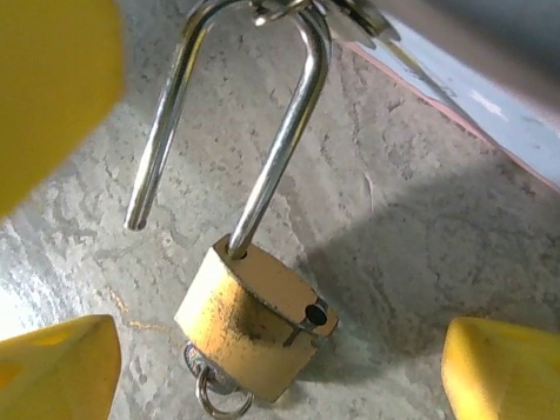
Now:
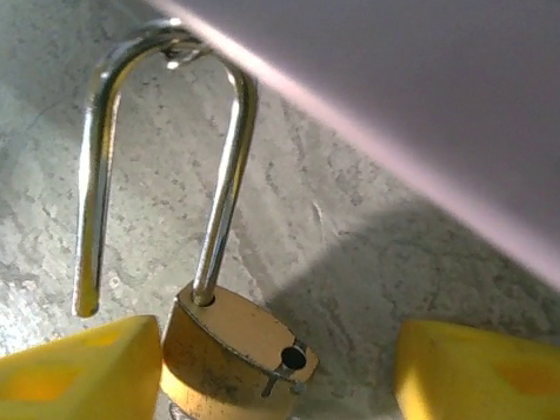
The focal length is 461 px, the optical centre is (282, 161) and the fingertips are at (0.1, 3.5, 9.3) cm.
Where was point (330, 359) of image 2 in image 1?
[371, 326]
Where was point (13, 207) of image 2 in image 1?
[78, 167]
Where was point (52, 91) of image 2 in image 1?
[125, 61]
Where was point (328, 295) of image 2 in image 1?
[373, 264]
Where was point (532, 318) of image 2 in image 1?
out of view
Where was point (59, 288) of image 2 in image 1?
[114, 245]
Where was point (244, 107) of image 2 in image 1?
[318, 60]
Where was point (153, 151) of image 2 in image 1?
[214, 120]
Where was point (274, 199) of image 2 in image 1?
[327, 170]
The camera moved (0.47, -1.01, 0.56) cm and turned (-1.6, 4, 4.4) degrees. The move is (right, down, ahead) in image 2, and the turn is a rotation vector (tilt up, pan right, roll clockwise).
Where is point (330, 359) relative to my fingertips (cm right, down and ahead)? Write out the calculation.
Match in image 1: (371, 326)
Lens distortion: small
With the camera's turn undone = (371, 326) rotated by (1.6, -4, -4.4) degrees = (349, 304)
Disparity in y = 304 - 359 = -55 px
Pixels from centre = 304 - 161 = 143 px
Depth = (focal length * move down - pixels from centre * move ahead) / disparity = (461 * (-1.01) - 143 * 0.56) / (-55) = (-465.61 - 80.08) / (-55) = -545.69 / (-55) = 9.9 cm
Right of the camera = (x - centre x) * depth / focal length = (330 - 282) * 9.9 / 461 = 1.0 cm
Down from the camera = (y - centre y) * depth / focal length = (359 - 161) * 9.9 / 461 = 4.3 cm
From the fingertips = (right, down, depth) - fingertips = (1.0, 4.3, 9.9) - (0.1, 3.5, 9.3) = (0.9, 0.8, 0.6) cm
Between the fingers? yes
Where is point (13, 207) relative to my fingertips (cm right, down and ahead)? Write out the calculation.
Match in image 1: (78, 167)
Lens distortion: small
With the camera's turn undone = (78, 167) rotated by (1.6, -4, -4.4) degrees = (39, 172)
Disparity in y = 172 - 207 = -35 px
Pixels from centre = 172 - 161 = 11 px
Depth = (focal length * move down - pixels from centre * move ahead) / disparity = (461 * (-1.01) - 11 * 0.56) / (-35) = (-465.61 - 6.16) / (-35) = -471.77 / (-35) = 13.5 cm
Right of the camera = (x - centre x) * depth / focal length = (13 - 282) * 13.5 / 461 = -7.9 cm
Down from the camera = (y - centre y) * depth / focal length = (207 - 161) * 13.5 / 461 = 1.3 cm
From the fingertips = (right, down, depth) - fingertips = (-7.9, 1.3, 13.5) - (0.1, 3.5, 9.3) = (-8.0, -2.2, 4.2) cm
Between the fingers? no
